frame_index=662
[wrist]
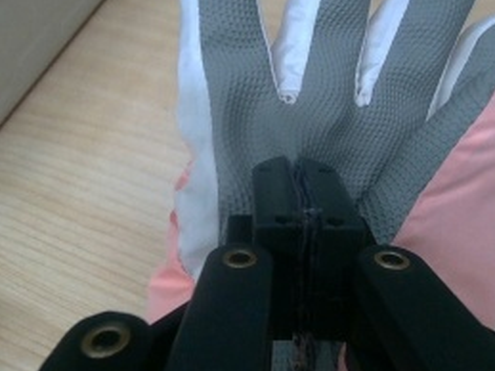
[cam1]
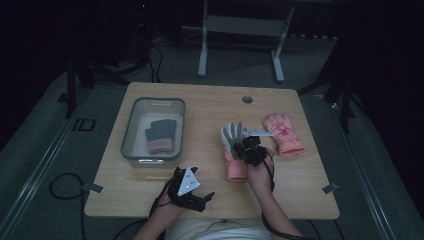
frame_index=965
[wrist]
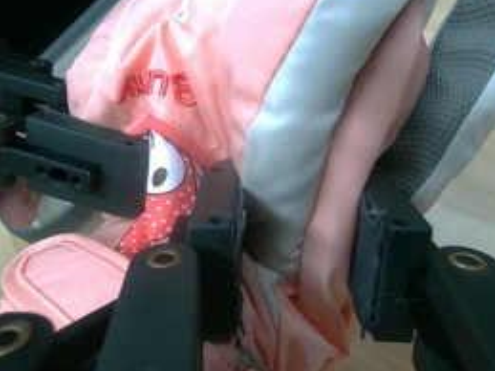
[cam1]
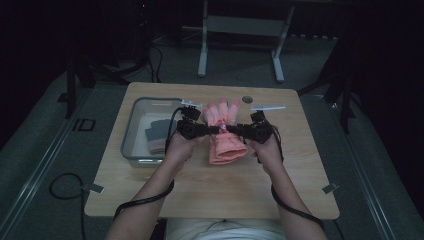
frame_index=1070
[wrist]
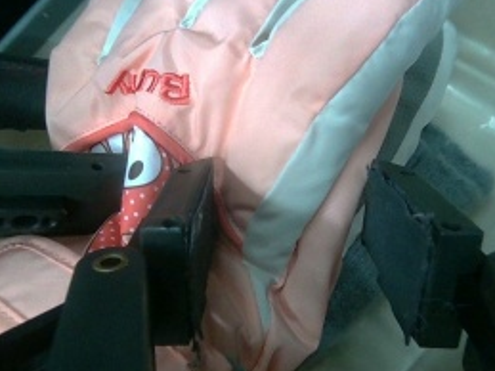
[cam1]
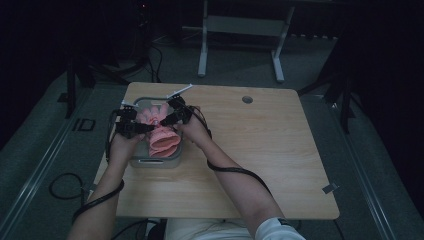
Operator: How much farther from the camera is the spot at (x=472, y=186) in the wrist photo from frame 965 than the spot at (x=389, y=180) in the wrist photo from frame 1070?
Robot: 15.2 centimeters
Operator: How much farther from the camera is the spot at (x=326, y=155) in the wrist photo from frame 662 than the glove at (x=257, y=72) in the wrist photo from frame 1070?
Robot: 4.4 centimeters
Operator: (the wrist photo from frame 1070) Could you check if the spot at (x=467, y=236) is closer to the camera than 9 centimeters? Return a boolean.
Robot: true
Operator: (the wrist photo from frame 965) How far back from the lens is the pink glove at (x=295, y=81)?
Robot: roughly 7.3 centimeters
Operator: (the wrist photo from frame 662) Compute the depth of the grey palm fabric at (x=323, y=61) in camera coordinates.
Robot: roughly 13.0 centimeters
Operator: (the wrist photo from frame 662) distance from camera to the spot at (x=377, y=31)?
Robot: roughly 13.6 centimeters
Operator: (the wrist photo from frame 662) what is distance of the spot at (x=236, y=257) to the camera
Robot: roughly 7.5 centimeters
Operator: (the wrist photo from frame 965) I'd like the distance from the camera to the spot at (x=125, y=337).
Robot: roughly 5.2 centimeters
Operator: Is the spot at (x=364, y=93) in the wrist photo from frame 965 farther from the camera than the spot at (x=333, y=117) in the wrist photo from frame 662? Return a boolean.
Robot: false
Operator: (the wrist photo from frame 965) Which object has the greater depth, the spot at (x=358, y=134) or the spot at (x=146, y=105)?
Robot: the spot at (x=146, y=105)
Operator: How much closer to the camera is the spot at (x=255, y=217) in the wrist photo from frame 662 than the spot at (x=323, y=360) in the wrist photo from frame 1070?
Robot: 8.7 centimeters
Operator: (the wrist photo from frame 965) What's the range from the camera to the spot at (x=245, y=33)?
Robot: roughly 7.8 centimeters
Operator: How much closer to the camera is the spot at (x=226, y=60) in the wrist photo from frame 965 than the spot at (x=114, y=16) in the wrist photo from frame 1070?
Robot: 2.3 centimeters
